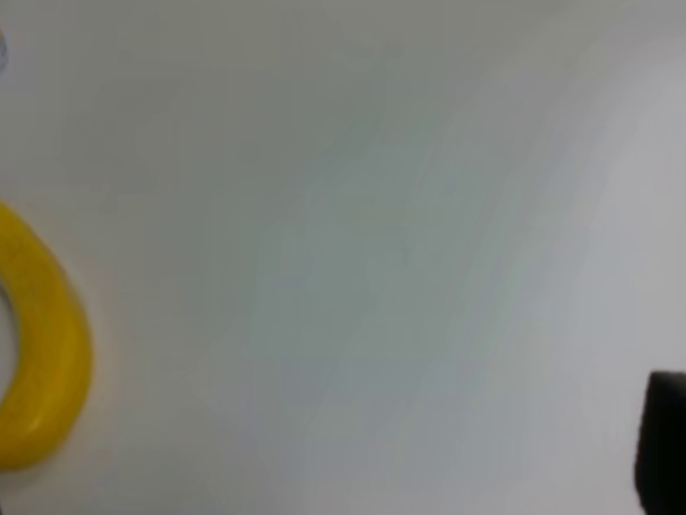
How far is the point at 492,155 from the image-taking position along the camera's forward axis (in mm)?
488

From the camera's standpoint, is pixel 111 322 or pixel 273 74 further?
pixel 273 74

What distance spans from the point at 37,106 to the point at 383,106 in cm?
22.5

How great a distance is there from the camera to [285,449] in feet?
1.249

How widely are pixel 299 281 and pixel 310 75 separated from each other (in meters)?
0.167

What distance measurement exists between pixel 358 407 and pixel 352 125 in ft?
0.647

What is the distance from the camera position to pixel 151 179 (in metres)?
0.482

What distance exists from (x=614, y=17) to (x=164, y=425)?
418 millimetres

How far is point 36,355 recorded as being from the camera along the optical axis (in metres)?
0.386

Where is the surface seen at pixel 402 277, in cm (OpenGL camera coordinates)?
(3.3, -1.1, -43.7)

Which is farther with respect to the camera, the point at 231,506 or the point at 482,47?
the point at 482,47

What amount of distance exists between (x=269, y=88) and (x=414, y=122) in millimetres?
101

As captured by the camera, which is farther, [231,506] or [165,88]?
[165,88]

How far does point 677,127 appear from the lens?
1.634 ft

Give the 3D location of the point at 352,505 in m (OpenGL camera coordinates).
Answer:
(0.004, -0.116, -0.364)

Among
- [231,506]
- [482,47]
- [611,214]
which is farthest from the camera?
[482,47]

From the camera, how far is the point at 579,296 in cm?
42.7

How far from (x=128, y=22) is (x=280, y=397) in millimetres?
317

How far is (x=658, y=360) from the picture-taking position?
40.3cm

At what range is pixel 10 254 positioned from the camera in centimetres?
42.2

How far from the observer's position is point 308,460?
37.7 cm

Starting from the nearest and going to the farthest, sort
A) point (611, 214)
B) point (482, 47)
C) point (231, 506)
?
point (231, 506)
point (611, 214)
point (482, 47)

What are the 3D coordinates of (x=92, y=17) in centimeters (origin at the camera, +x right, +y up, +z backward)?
(-17.9, 17.1, -57.1)
